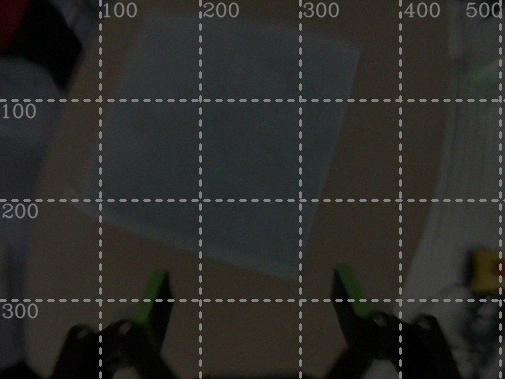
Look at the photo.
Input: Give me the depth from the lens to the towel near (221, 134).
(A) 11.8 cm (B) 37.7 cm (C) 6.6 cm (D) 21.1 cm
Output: B
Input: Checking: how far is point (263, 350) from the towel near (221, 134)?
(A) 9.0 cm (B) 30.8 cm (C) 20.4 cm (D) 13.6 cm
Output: B
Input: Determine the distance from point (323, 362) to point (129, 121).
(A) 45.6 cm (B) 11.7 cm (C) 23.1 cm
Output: A
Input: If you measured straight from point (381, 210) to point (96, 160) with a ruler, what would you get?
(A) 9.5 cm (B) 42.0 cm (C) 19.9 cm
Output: B
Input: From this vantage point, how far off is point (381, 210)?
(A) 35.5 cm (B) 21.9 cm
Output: A
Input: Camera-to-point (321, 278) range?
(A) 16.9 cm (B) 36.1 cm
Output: B
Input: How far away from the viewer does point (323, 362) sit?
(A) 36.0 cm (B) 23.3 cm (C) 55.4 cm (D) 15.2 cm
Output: A
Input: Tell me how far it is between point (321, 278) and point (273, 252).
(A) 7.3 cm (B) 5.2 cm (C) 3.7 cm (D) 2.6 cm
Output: A
